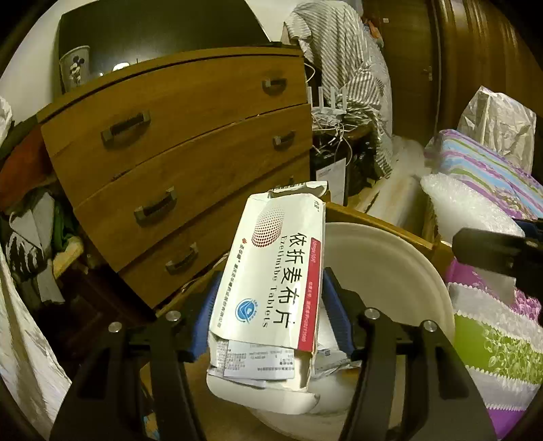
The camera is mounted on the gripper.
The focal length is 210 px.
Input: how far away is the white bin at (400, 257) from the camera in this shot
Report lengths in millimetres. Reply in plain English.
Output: The white bin at (400, 257) lies at roughly 225 millimetres from the camera.
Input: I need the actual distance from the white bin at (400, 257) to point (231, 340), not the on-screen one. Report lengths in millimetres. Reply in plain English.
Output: Measured point to point, the white bin at (400, 257) and point (231, 340) are 230 millimetres apart.
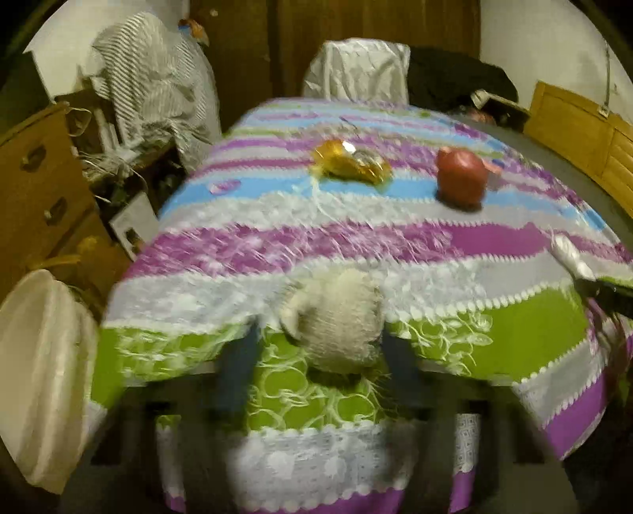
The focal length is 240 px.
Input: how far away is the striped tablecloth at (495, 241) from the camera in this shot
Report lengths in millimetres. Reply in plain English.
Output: The striped tablecloth at (495, 241) lies at roughly 204 millimetres from the camera.
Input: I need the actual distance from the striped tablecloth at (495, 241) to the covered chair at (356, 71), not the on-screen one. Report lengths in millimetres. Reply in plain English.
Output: Measured point to point, the striped tablecloth at (495, 241) and the covered chair at (356, 71) are 1564 millimetres apart.
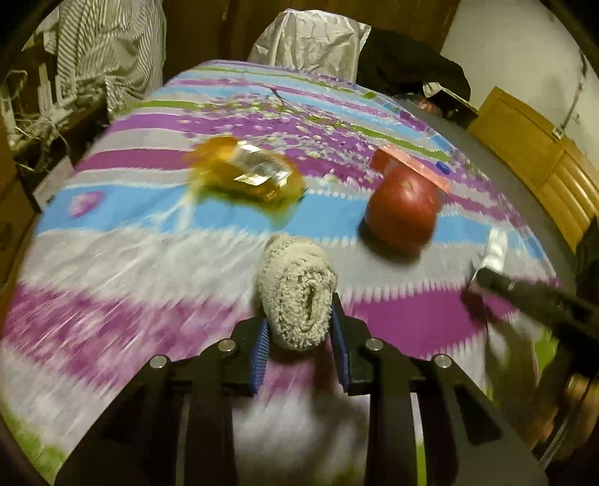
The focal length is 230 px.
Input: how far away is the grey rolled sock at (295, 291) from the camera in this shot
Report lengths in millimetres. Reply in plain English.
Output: The grey rolled sock at (295, 291) lies at roughly 102 millimetres from the camera.
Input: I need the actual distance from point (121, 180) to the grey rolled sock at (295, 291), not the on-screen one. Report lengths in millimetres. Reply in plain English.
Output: Measured point to point, point (121, 180) and the grey rolled sock at (295, 291) are 210 millimetres apart.
